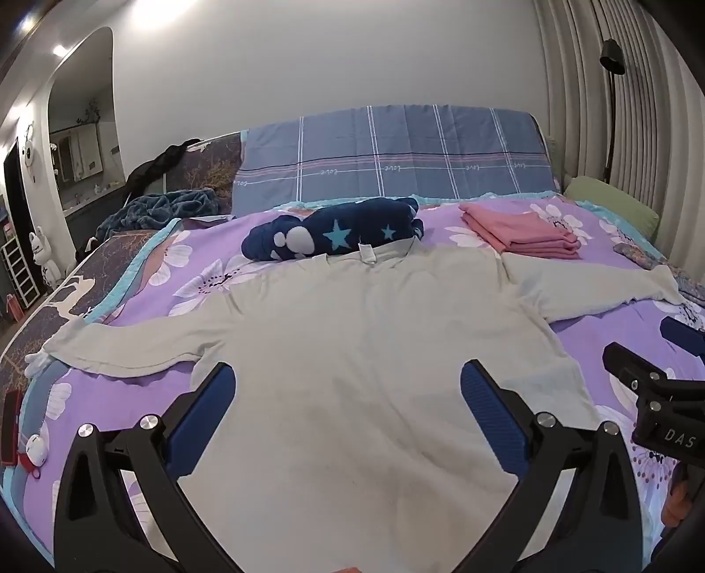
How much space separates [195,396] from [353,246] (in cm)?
43.4

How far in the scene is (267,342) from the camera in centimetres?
33.4

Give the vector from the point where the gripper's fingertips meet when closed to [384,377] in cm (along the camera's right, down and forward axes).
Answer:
(3.5, 5.7, 13.9)

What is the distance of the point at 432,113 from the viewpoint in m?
1.03

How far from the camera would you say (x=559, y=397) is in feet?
0.64

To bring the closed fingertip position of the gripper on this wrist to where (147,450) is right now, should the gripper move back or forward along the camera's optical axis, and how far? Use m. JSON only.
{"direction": "back", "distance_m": 0.081}

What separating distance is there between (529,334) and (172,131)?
5.949ft

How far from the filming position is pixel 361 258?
47.4cm

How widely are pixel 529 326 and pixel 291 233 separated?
450 millimetres

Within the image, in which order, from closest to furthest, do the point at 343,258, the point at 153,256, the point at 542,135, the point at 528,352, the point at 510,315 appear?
the point at 528,352 → the point at 510,315 → the point at 343,258 → the point at 153,256 → the point at 542,135

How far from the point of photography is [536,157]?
3.208 ft

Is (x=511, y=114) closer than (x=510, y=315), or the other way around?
(x=510, y=315)

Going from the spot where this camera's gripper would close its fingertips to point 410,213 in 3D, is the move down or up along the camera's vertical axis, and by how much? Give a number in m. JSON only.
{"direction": "up", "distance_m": 0.171}

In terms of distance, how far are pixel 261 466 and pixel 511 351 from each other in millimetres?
279

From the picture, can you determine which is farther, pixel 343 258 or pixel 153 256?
pixel 153 256

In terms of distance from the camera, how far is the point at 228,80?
3.426ft

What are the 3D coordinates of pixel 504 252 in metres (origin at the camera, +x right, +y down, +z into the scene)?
(0.268, -0.062, 0.420)

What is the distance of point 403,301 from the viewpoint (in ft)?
1.22

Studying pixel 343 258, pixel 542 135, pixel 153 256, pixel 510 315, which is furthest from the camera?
pixel 542 135

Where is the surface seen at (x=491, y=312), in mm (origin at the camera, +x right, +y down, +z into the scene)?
(180, 32, 315)

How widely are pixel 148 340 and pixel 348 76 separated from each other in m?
1.39

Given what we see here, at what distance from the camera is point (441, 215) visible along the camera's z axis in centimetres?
71.7

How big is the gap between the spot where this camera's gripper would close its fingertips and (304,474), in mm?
138

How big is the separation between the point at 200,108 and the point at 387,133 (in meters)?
1.06

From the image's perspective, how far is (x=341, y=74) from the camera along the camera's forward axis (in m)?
1.06

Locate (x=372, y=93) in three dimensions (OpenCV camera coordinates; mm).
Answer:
(108, -975, 1115)

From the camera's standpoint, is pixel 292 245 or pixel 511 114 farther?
pixel 511 114
